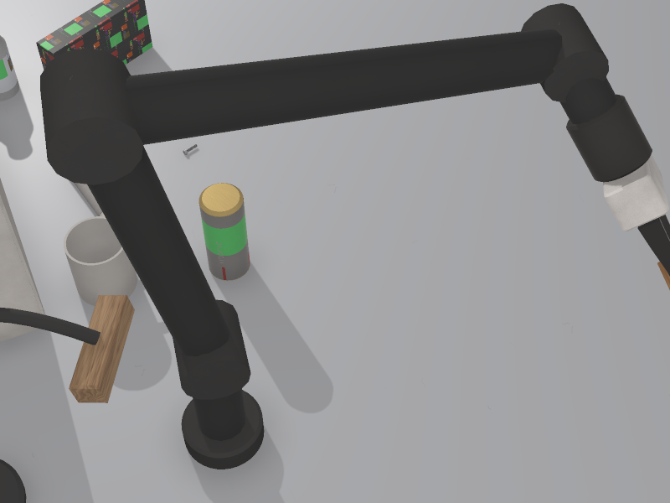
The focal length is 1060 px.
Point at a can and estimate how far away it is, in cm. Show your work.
Position in the image: (224, 230)
Edge pixels: (204, 234), (245, 228)
Size in pixels = √((245 - 204)² + (234 - 228)²) = 41 px
Real size ≈ 5.0 cm
Depth = focal length · real size / size in pixels = 1060 · 5.0 / 41 = 129.3 cm
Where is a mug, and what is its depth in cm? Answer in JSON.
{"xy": [95, 248], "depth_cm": 134.1}
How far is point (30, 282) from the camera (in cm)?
123.7
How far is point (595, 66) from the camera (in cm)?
106.9
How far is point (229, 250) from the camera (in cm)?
129.3
